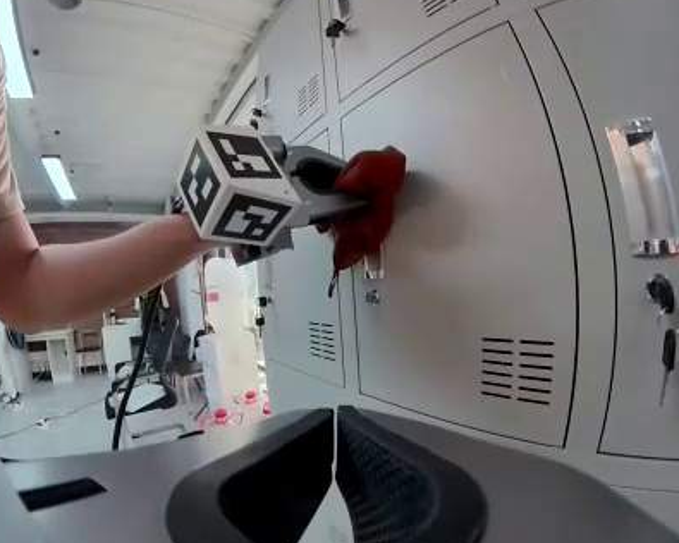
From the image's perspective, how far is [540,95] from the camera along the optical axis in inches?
6.84

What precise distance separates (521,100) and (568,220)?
0.12m

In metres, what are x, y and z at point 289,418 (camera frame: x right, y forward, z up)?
(-0.019, 0.092, -0.057)

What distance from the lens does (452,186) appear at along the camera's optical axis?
248 millimetres

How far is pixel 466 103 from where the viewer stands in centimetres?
22.8

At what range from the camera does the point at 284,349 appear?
0.51m

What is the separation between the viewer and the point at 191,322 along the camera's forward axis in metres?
3.00

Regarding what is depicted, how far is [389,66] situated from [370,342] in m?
0.38

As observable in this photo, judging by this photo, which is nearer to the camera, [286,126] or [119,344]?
[286,126]

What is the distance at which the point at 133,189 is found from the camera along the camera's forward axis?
3253 millimetres

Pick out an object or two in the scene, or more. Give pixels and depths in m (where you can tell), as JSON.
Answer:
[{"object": "cloth", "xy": [368, 210], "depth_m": 0.300}, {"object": "metal handle", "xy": [642, 188]}]

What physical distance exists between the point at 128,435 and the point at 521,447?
2.57 metres

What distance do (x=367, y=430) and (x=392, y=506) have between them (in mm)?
28

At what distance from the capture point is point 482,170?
224 millimetres

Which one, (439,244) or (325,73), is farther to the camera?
(325,73)

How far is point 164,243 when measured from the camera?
0.713 ft

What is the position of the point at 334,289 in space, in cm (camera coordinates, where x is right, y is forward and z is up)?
(-0.8, 39.2, -2.7)

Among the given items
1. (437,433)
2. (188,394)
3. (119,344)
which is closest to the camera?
(437,433)
